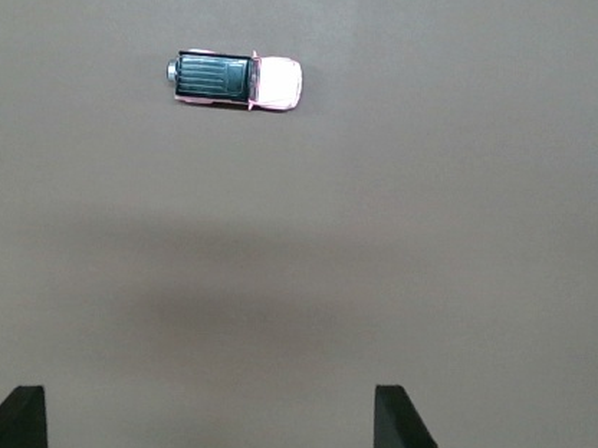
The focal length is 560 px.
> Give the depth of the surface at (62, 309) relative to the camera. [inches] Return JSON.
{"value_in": 23.5}
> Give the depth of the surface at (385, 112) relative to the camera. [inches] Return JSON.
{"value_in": 22.8}
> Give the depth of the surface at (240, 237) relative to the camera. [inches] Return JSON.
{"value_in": 23.5}
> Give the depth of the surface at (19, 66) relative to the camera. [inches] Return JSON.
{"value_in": 21.3}
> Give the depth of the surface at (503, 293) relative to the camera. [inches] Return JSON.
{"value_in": 24.8}
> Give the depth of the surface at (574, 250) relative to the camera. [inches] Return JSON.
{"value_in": 24.6}
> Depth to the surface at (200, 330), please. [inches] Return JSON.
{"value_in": 24.2}
